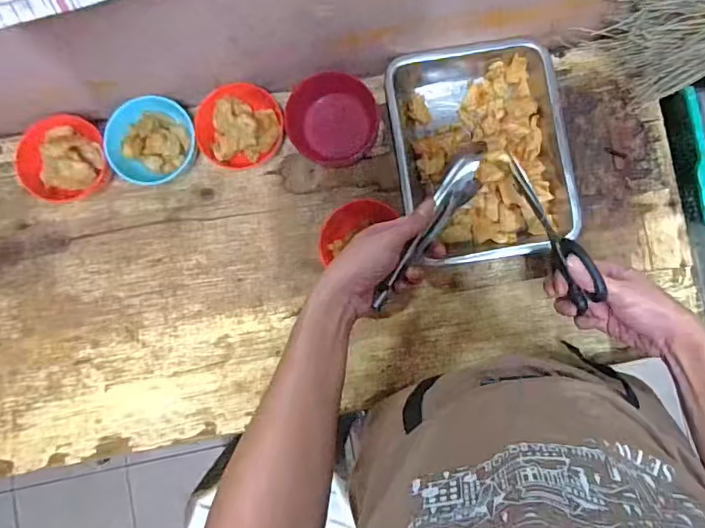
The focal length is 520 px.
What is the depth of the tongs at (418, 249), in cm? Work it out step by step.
Endpoints: (477, 151), (382, 311)
True size ≈ 20.3 cm
Size in pixels = sqrt((477 - 382)^2 + (311 - 151)^2) = 186 px
Depth = focal length * true size / size in pixels = 520 * 20.3 / 186 = 56.8 cm
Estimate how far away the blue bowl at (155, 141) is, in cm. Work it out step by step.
Endpoints: (102, 140), (196, 141)
True size ≈ 12.1 cm
Size in pixels = sqrt((196 - 102)^2 + (141 - 140)^2) = 94 px
Depth = focal length * true size / size in pixels = 520 * 12.1 / 94 = 66.9 cm
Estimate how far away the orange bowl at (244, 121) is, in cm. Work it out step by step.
Endpoints: (193, 125), (284, 125)
True size ≈ 11.9 cm
Size in pixels = 284 - 193 = 91 px
Depth = focal length * true size / size in pixels = 520 * 11.9 / 91 = 68.0 cm
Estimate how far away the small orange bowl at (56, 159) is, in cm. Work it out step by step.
Endpoints: (14, 167), (109, 167)
True size ≈ 12.4 cm
Size in pixels = 109 - 14 = 95 px
Depth = focal length * true size / size in pixels = 520 * 12.4 / 95 = 67.9 cm
